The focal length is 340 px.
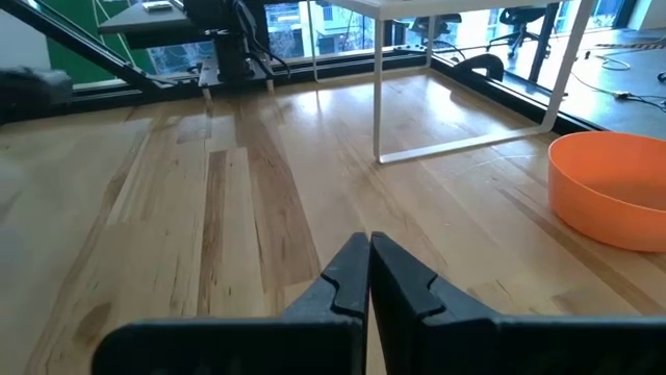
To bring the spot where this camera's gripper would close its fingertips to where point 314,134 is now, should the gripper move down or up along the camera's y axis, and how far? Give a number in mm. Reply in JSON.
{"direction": "up", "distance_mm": 88}

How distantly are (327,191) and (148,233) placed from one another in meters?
0.16

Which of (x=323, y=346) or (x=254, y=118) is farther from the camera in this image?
(x=254, y=118)

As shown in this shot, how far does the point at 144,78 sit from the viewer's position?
557 millimetres

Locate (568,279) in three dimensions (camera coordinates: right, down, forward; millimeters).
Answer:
(155, 61, 231)

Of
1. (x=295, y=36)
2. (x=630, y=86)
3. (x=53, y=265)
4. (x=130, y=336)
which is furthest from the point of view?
(x=295, y=36)

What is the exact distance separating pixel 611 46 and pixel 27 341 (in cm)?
466.5

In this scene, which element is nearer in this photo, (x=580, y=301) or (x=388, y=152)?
(x=580, y=301)

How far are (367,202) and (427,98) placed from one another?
281 mm

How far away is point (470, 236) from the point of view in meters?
0.27

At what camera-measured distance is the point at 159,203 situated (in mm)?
333

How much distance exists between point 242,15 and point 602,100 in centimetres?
277.4

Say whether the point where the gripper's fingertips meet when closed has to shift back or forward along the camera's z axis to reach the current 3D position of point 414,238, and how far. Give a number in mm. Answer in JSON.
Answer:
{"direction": "forward", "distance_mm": 165}

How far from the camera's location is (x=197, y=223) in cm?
30.5

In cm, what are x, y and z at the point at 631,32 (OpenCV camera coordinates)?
(327.9, -175.8, 384.1)

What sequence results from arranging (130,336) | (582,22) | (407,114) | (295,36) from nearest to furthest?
(130,336) < (582,22) < (407,114) < (295,36)

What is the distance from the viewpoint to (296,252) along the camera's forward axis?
268 mm

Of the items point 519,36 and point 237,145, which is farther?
point 519,36

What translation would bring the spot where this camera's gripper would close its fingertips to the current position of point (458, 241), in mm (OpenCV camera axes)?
(82, 22, 159)

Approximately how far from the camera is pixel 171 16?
0.91 meters

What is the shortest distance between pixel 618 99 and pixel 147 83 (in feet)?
9.81

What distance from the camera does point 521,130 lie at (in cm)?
41.6

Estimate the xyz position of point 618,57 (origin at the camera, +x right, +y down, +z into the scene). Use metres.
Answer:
(2.625, -1.235, 3.206)

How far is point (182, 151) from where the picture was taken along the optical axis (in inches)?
16.57

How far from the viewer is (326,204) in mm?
317

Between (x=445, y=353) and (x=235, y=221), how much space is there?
27.5cm

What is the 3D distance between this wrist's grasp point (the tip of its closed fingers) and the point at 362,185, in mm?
231
